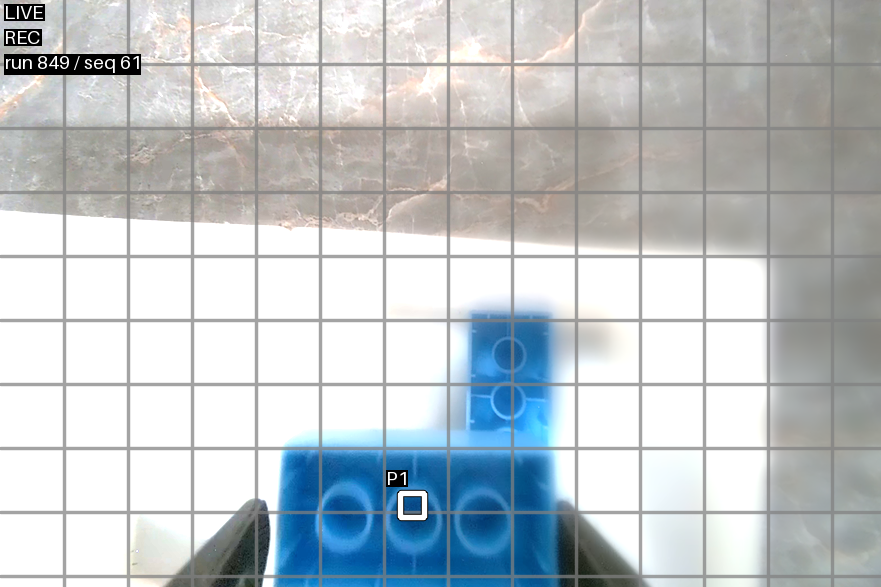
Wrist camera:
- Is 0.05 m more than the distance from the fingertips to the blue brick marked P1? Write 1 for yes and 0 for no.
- 1
